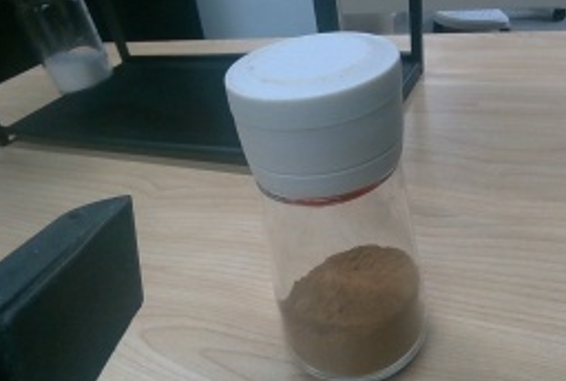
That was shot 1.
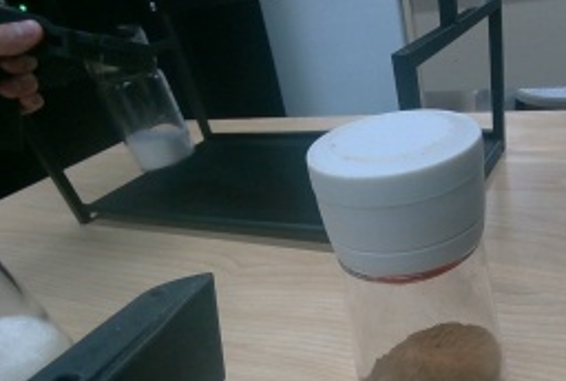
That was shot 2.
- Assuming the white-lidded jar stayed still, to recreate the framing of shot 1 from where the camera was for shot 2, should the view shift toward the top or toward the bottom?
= toward the bottom
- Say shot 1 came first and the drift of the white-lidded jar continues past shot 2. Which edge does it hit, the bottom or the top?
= the bottom
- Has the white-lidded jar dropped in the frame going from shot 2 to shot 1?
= no
